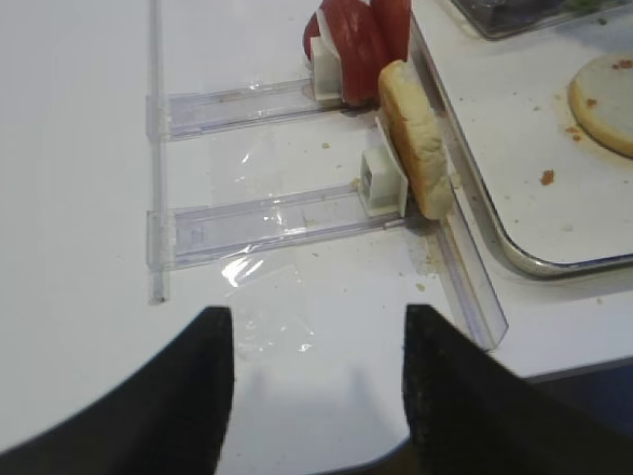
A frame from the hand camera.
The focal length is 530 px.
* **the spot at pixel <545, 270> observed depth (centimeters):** 32
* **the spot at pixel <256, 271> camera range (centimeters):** 35
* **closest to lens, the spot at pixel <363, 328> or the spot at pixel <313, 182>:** spot at pixel <363, 328>
